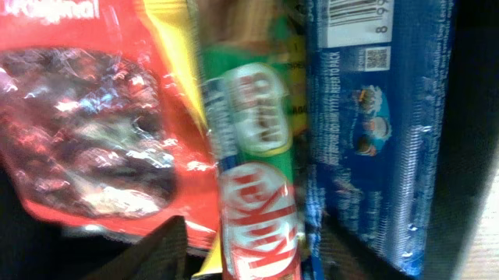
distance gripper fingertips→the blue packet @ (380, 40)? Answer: 7.5 cm
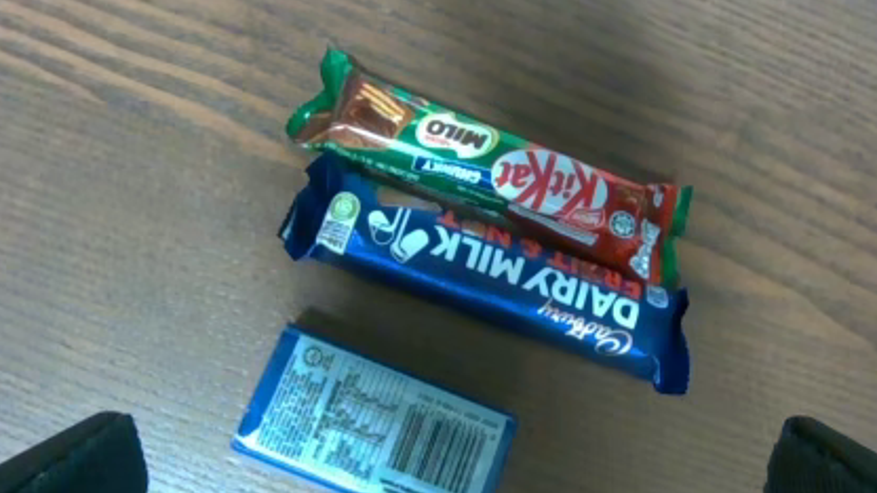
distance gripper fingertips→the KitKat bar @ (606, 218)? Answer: 14.9 cm
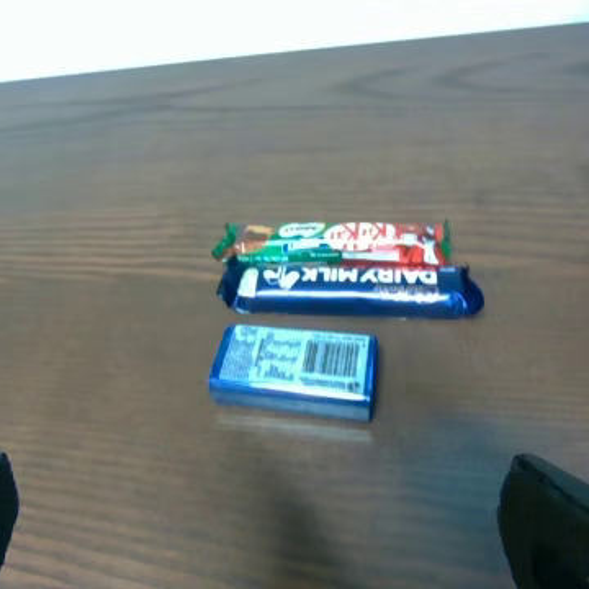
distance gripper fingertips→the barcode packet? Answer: 15.5 cm
